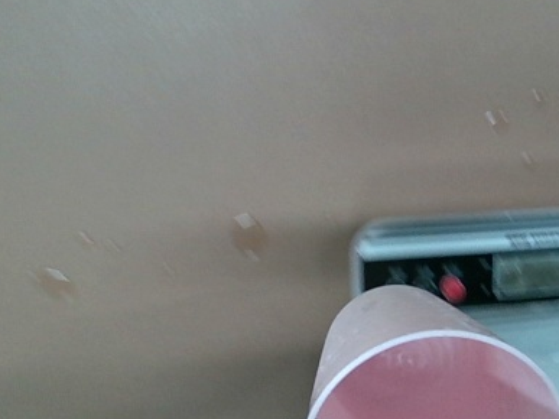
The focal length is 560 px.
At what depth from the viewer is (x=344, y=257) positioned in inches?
12.06

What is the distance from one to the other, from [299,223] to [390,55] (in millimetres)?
99

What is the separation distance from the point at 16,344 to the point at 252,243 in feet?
0.457

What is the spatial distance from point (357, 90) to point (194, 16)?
0.288 feet

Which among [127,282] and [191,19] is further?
[127,282]

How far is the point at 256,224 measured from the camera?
0.303m

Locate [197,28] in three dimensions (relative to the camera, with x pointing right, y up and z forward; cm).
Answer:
(-3.9, 8.8, 28.5)

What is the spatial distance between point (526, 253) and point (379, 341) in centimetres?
17.2

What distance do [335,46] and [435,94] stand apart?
57 millimetres

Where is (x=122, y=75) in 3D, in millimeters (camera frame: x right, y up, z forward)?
(-77, 65, 290)

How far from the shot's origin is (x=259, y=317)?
0.313m

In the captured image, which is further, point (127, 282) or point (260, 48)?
point (127, 282)

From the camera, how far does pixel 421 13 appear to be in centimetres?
28.3

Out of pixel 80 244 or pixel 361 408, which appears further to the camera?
pixel 80 244

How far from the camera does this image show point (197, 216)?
0.302 metres

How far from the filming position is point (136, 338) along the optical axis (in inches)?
12.39

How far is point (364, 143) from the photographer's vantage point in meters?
0.295

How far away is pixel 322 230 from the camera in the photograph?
30.4cm

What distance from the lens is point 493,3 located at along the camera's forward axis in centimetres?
28.2

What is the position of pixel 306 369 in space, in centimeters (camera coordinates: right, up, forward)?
(1.6, -9.2, 31.9)

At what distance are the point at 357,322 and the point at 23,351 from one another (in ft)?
0.694
